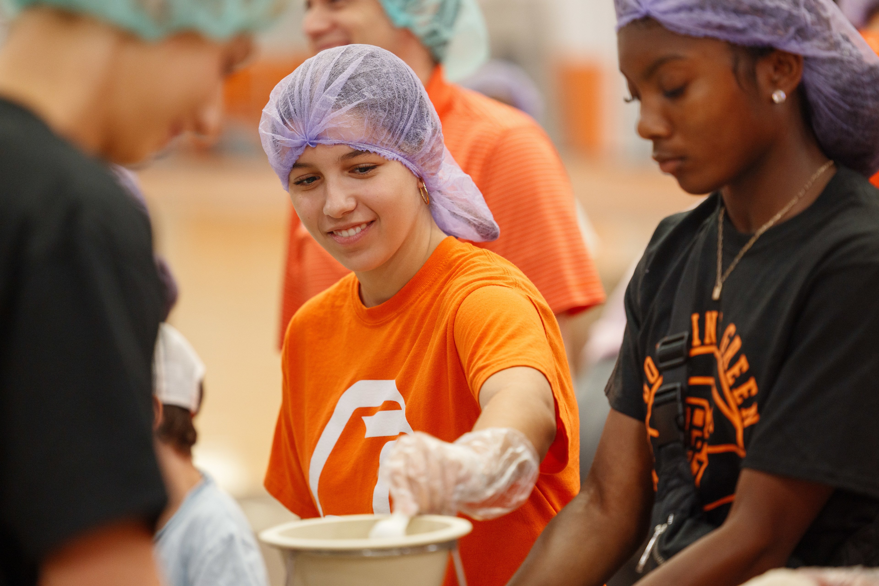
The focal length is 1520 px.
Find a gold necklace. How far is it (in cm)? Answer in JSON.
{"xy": [757, 233], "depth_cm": 151.6}
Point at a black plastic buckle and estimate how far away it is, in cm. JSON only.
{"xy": [669, 413], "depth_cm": 152.6}
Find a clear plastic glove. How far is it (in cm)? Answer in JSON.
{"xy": [461, 473], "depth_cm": 142.6}
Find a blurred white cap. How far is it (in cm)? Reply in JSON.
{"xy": [177, 371], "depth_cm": 221.9}
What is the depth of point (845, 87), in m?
1.498
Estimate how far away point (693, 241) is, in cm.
162.2
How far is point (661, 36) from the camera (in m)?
1.500
